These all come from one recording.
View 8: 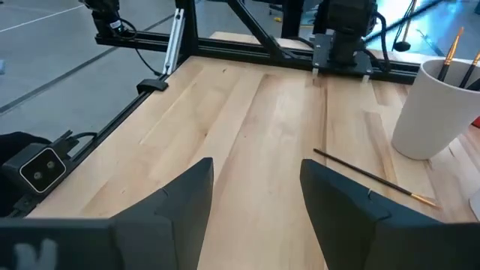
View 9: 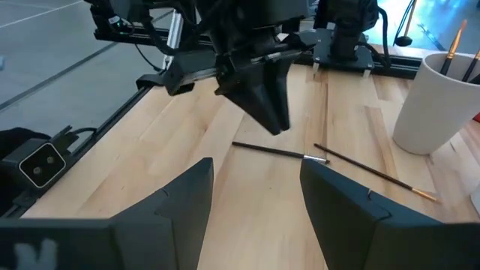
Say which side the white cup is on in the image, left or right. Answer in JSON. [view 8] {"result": "right"}
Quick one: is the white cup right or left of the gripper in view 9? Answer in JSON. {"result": "right"}
